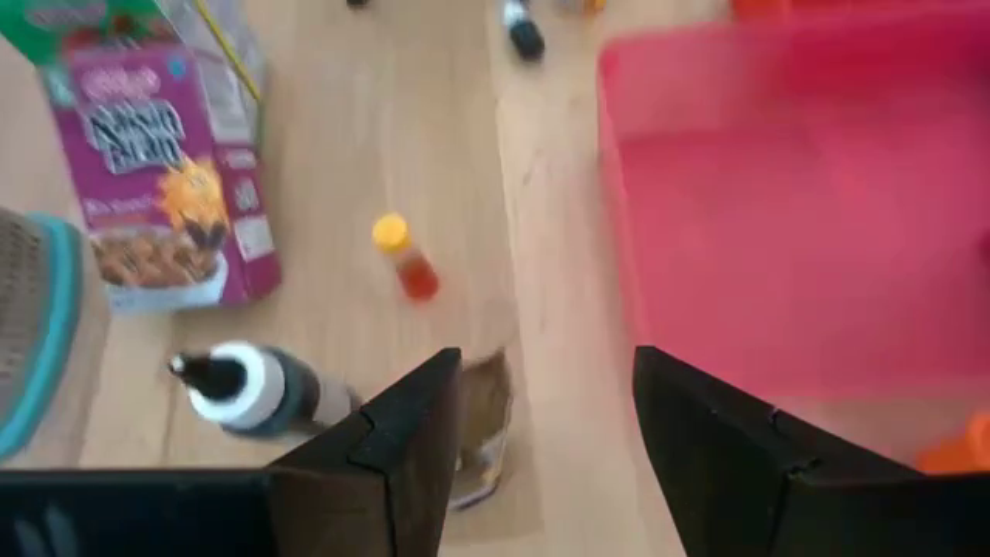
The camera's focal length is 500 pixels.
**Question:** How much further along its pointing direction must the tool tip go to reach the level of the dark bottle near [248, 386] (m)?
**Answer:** ~0.048m.

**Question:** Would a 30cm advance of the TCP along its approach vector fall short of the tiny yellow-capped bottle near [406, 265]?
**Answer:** No.

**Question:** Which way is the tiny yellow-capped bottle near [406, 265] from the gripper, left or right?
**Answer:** Left.

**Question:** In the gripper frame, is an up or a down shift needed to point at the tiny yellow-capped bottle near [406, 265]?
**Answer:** Down.

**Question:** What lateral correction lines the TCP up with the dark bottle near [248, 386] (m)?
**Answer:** Left 0.094m.

